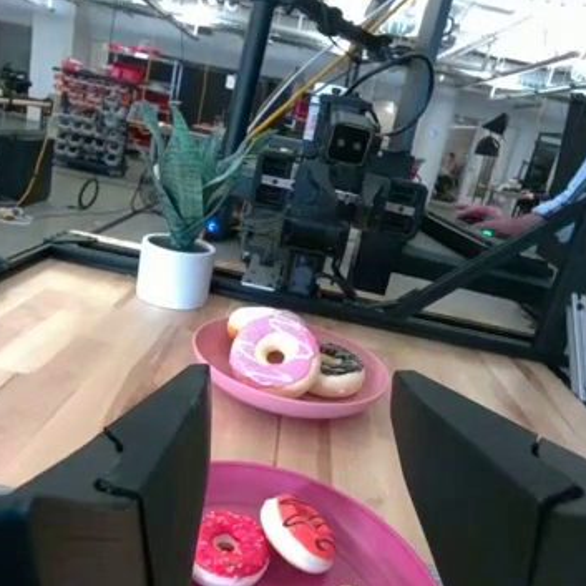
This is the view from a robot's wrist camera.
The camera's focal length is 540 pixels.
pre-approach fingertip alignment for the red donut at (231,560) ... left by 25 mm, then down by 163 mm
approach-axis distance from the fingertips to the red donut at (231,560) ... 116 mm
the pink-frosted donut at (276,359) range from camera ... 471 mm
